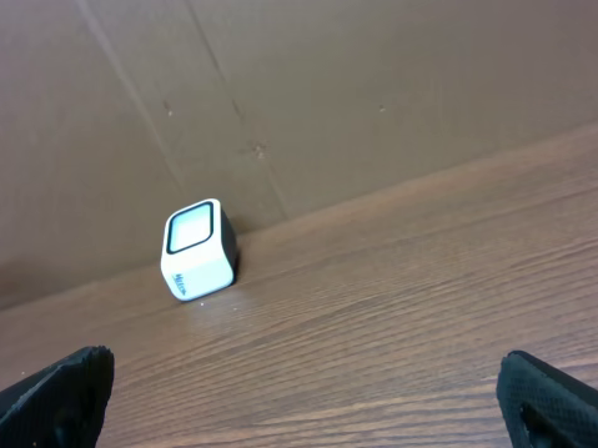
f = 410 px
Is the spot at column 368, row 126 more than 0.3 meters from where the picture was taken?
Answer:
Yep
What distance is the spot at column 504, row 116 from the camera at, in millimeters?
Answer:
538 millimeters
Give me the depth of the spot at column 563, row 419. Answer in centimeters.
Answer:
7.1 centimeters
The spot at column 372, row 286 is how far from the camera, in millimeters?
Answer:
419 millimeters
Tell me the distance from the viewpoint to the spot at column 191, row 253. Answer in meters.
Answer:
0.526 meters
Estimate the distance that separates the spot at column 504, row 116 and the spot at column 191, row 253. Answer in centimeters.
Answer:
45.6 centimeters
